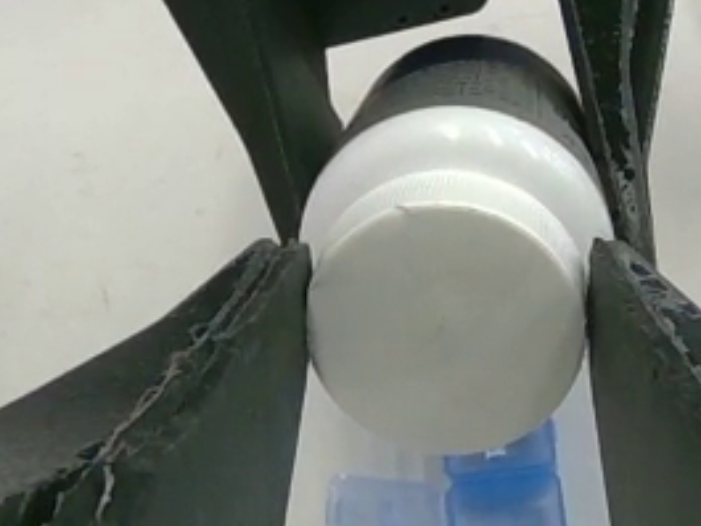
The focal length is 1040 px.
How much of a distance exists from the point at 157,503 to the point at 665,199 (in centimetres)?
39.3

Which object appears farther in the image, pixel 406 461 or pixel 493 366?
pixel 406 461

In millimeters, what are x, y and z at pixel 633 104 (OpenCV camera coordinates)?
(50, -28, 179)

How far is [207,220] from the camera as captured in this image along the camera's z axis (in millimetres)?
489

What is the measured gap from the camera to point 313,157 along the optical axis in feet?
0.642

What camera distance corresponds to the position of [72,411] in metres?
0.089

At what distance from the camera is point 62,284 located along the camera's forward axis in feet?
1.589

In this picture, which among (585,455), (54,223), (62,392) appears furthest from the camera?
(54,223)

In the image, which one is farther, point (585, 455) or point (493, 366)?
point (585, 455)

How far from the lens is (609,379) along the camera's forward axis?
129 mm

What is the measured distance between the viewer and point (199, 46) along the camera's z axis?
18.3 cm

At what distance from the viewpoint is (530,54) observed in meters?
0.192

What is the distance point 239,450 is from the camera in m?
0.109

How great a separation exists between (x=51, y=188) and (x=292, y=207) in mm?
363

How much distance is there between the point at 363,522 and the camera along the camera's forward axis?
38.4 cm

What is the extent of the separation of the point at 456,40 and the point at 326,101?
3.4 centimetres

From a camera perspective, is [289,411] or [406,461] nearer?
[289,411]

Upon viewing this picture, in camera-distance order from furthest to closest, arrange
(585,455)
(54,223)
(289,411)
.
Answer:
(54,223) → (585,455) → (289,411)

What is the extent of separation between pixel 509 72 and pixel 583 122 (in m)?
0.016

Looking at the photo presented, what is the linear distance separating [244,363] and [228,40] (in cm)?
8.7

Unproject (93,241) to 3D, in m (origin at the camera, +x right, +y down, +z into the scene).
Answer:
(-0.118, -0.011, 0.496)

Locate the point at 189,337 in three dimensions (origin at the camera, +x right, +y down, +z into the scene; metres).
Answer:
(-0.016, 0.007, 0.107)

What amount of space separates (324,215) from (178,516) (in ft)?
0.234
